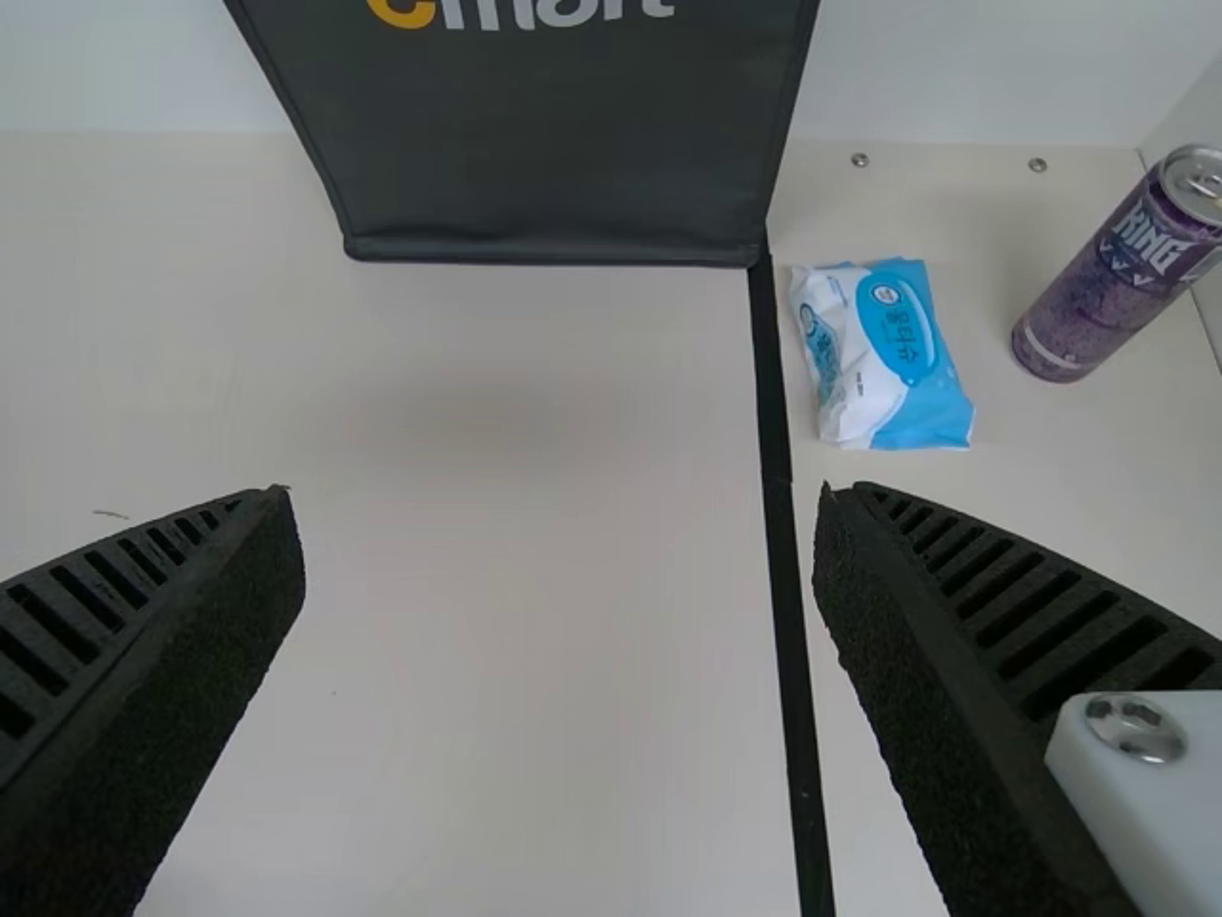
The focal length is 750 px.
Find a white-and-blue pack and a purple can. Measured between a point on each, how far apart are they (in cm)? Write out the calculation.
White-and-blue pack: at (881, 363), depth ~ 44.2 cm
Purple can: at (1159, 239), depth ~ 38.3 cm
Difference in the image plane ~ 13.7 cm
Depth difference = 44.2 - 38.3 = 5.9 cm
Straight-line distance = sqrt(difference in the image plane**2 + depth difference**2) = sqrt(13.7**2 + 5.9**2) = 14.9 cm
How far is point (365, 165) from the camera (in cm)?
47.3
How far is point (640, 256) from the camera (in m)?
0.535
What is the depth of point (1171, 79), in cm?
54.6
